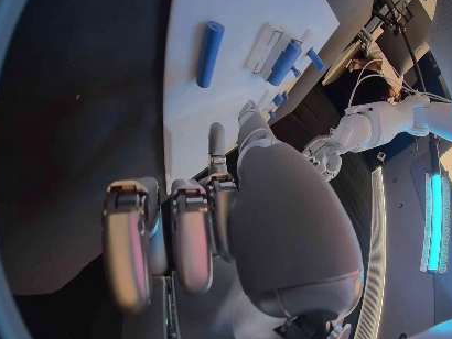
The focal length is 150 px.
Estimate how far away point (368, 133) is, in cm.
29.7
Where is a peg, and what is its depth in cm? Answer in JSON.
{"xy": [210, 53], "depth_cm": 10.2}
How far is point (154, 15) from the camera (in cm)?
6.5
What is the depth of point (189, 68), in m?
0.116
